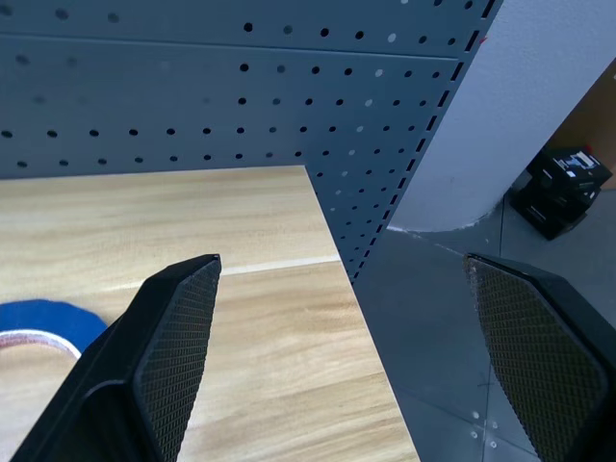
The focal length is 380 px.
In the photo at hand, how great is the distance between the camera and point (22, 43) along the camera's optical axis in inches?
8.03

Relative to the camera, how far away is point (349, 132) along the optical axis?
0.333 meters

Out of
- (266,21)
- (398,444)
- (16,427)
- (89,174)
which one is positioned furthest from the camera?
(89,174)

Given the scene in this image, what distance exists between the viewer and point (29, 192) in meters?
0.259

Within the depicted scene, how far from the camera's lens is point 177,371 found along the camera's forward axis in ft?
0.234

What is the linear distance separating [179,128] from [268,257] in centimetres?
11.5

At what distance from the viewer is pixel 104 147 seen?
0.270 metres

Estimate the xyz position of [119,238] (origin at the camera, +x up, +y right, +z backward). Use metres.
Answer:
(-0.005, -0.120, -0.244)

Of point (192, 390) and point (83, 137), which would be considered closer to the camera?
point (192, 390)

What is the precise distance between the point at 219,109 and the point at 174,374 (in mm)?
234

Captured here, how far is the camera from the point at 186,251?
0.247 meters

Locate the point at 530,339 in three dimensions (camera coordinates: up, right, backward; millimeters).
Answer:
(-22, 45, -75)

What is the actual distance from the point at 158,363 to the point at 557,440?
7.1 centimetres

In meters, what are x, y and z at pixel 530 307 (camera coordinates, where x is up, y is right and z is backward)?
(-0.015, 0.045, -0.075)

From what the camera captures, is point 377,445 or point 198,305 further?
point 377,445

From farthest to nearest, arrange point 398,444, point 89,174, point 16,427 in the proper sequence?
point 89,174
point 398,444
point 16,427

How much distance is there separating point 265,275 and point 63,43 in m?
0.176

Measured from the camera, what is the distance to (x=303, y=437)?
18.4cm

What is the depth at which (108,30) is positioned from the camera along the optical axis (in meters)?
0.209

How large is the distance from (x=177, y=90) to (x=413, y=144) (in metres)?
0.231

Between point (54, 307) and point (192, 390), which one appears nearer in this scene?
point (192, 390)

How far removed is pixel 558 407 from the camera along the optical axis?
0.067 metres
